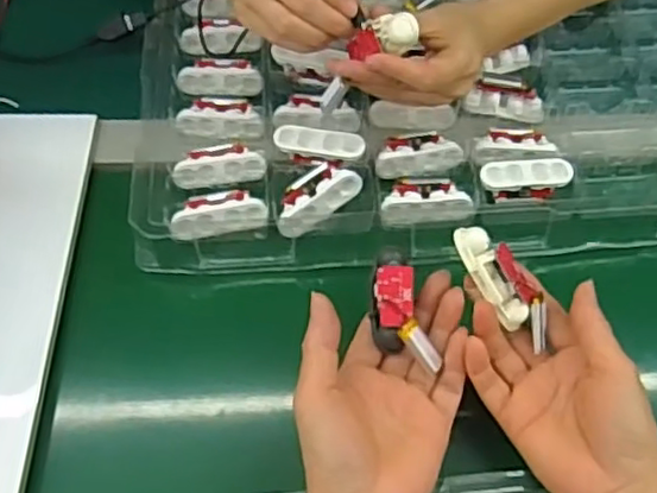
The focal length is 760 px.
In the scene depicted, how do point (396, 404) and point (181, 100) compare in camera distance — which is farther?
point (181, 100)

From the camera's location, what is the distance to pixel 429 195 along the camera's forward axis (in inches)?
20.62

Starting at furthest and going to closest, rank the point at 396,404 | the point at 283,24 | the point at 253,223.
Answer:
the point at 253,223 → the point at 283,24 → the point at 396,404

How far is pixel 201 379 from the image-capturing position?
2.572 feet

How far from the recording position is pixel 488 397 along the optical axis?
42.4cm

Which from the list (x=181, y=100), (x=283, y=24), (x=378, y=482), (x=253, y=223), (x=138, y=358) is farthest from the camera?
(x=138, y=358)

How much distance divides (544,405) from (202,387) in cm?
44.8

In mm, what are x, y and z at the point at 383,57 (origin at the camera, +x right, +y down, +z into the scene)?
(34, -116, 464)

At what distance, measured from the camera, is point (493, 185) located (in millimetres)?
520

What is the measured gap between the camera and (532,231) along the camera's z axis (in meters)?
0.521

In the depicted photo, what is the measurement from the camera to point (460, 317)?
0.427 metres

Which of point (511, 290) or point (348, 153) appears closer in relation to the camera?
point (511, 290)

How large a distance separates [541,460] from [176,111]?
1.171 feet

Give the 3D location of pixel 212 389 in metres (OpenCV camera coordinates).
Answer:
(-0.119, 0.147, 0.789)

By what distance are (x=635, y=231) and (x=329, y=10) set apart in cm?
25.2

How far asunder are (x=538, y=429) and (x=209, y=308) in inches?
17.23

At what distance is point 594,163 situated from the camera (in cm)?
52.9

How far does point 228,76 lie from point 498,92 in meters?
0.205

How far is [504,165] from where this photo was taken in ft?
1.704

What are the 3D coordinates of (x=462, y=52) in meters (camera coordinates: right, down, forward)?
(0.086, -0.123, 0.478)

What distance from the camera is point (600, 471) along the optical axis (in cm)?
38.0

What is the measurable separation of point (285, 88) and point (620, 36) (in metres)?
0.274

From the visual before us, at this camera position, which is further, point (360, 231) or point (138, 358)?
point (138, 358)
